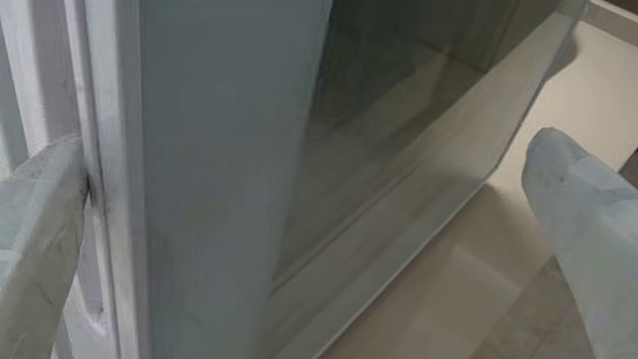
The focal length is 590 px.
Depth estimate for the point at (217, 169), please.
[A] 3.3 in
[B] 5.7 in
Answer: [B] 5.7 in
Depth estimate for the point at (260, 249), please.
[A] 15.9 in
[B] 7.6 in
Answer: [B] 7.6 in
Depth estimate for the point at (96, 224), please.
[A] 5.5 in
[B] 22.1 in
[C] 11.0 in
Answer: [A] 5.5 in
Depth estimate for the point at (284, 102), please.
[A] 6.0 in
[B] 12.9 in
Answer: [A] 6.0 in
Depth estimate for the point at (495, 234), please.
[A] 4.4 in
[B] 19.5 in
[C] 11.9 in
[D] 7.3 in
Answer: [B] 19.5 in
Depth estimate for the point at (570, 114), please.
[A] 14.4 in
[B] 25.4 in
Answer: [B] 25.4 in
